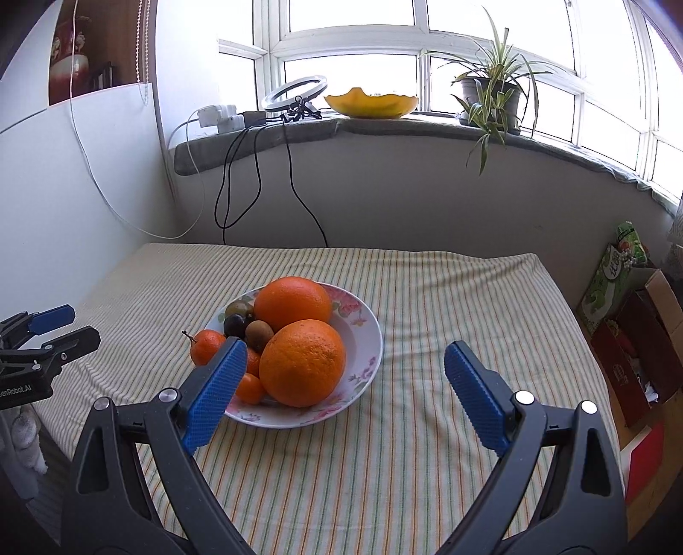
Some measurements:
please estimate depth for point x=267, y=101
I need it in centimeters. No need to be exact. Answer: 78 cm.
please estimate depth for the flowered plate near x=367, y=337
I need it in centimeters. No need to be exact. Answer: 23 cm.
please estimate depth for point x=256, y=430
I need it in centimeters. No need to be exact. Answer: 18 cm.
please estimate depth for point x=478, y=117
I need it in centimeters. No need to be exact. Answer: 32 cm.
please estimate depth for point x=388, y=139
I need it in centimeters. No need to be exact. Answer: 43 cm.
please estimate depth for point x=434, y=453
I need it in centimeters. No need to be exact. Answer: 16 cm.
